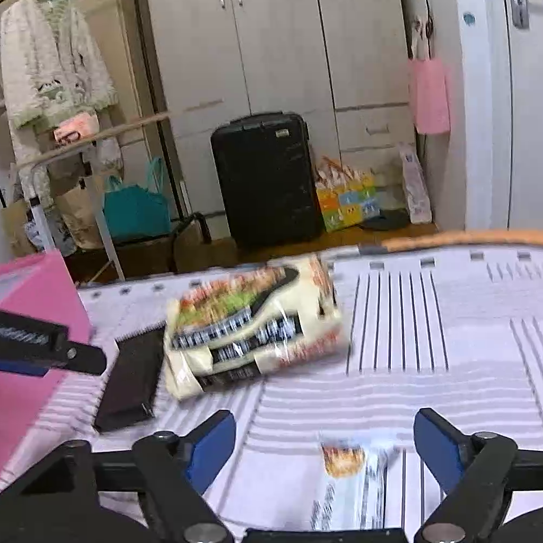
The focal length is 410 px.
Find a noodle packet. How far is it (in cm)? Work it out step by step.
Location: (257, 324)
Opposite edges: (165, 350), (335, 298)
Apparent span = √((335 - 165)² + (350 - 298)²) = 178 px
Actual span ≈ 13.9 cm
Depth = focal length × actual span / apparent span = 410 × 13.9 / 178 = 32.0 cm
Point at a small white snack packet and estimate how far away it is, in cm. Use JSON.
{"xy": [351, 484], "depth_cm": 21.1}
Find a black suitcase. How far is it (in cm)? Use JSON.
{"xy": [267, 178], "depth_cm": 144.1}
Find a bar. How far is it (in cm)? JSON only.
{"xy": [132, 379], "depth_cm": 29.7}
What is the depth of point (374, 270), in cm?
41.7
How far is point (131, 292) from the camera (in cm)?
48.2
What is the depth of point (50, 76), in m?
1.02
